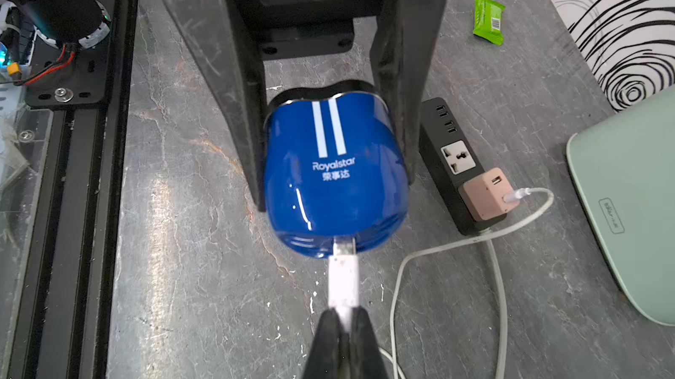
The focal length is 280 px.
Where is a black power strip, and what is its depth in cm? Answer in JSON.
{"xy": [450, 159], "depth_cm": 33.5}
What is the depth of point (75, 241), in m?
0.261
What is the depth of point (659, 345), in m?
0.332
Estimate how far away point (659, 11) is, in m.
0.429
